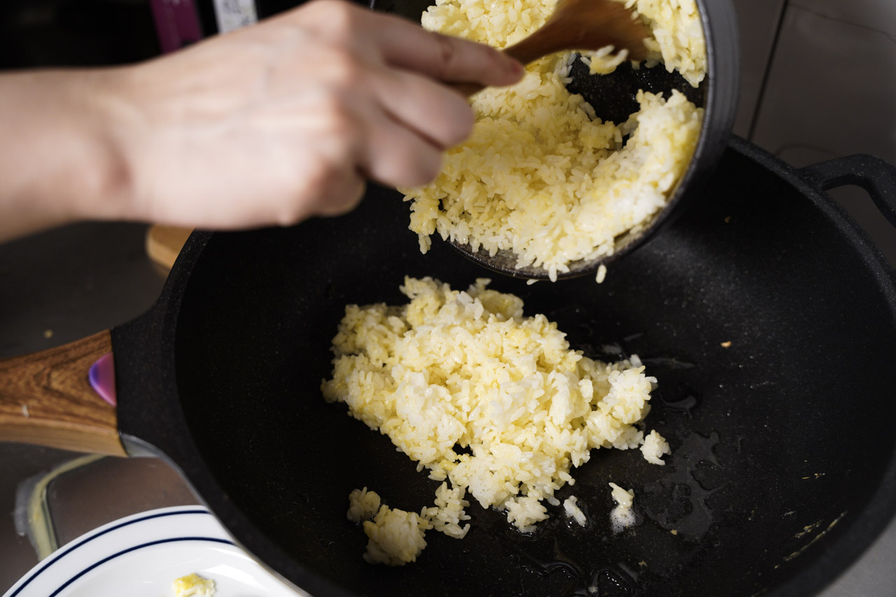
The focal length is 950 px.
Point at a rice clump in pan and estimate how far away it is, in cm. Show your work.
Position in the image: (477, 407)
Edge pixels: (322, 388), (661, 437)
Size in the image = sqrt((661 - 322)**2 + (437 - 388)**2) = 343 px
Physical size ~ 14.0 cm
Depth = focal length * physical size / size in the image = 950 * 14.0 / 343 = 38.8 cm
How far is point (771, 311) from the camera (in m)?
0.42
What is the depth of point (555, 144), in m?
0.38
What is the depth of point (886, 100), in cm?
44.0
